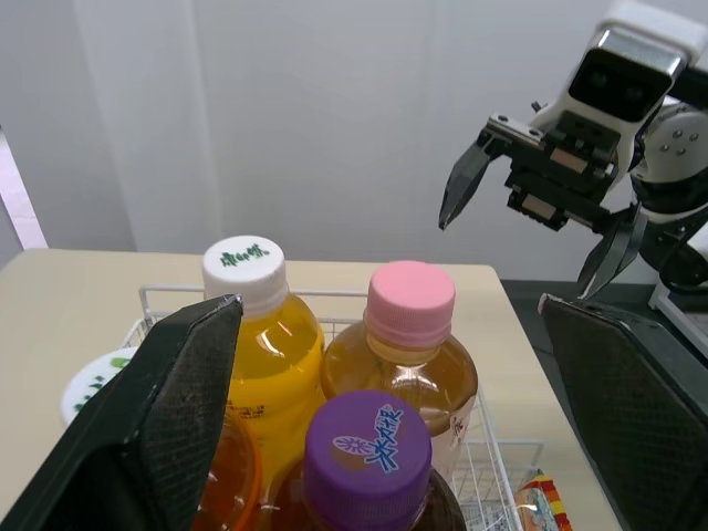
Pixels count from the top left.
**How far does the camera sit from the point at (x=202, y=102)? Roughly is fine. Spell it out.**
Nine hundred twenty-one millimetres.

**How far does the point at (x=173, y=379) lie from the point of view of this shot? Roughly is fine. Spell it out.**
Sixty-four millimetres.

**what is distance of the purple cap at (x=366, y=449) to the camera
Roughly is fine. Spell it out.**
Ninety-nine millimetres.

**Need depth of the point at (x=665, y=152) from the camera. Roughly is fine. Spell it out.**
Two hundred seventy millimetres.

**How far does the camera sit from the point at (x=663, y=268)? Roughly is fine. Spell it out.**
Three hundred thirty-one millimetres.

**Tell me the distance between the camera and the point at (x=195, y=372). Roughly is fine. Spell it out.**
Seventy-two millimetres.

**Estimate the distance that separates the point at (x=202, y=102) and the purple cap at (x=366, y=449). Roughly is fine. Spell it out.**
Nine hundred sixty-nine millimetres.

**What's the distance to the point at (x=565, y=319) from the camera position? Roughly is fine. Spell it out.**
Ninety-one millimetres.

